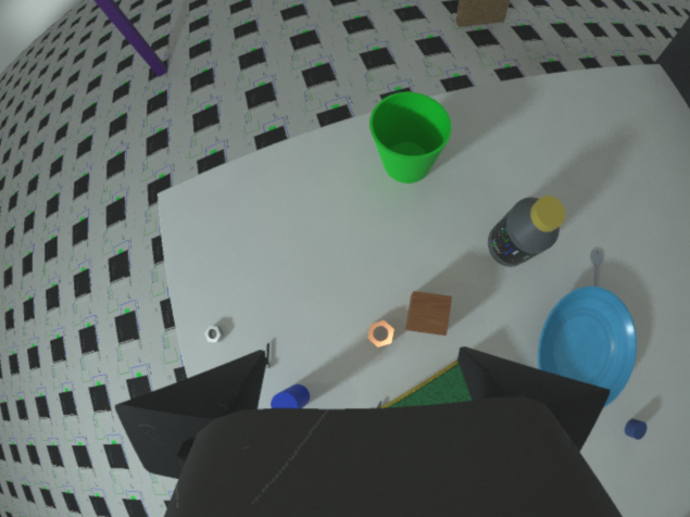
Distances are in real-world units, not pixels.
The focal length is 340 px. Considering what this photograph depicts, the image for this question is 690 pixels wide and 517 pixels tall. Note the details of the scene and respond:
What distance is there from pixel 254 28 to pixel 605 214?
6.946ft

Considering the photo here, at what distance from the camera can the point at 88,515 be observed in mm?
1205

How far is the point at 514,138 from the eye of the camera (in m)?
0.396

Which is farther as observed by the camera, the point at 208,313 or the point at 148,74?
the point at 148,74

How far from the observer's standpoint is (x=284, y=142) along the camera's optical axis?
43.3 cm

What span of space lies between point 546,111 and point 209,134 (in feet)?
5.193

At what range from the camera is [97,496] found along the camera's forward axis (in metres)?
1.229

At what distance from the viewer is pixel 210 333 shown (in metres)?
0.385

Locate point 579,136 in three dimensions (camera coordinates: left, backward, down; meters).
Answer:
(-0.335, -0.386, -0.174)

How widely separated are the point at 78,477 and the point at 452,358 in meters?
2.226

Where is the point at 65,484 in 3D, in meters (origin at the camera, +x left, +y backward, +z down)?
(1.710, -1.258, 1.391)

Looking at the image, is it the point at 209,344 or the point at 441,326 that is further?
the point at 209,344

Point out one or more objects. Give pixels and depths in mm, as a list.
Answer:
- nut (372, 333): 355 mm
- cup (410, 134): 392 mm
- key (597, 262): 346 mm
- bowl (590, 340): 328 mm
- bottle (526, 230): 280 mm
- cylinder (291, 398): 310 mm

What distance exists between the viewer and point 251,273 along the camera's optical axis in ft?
1.311

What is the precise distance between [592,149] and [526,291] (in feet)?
0.792

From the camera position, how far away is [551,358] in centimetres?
33.0

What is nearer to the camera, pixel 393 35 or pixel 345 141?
pixel 345 141

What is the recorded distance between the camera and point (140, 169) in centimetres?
158.7
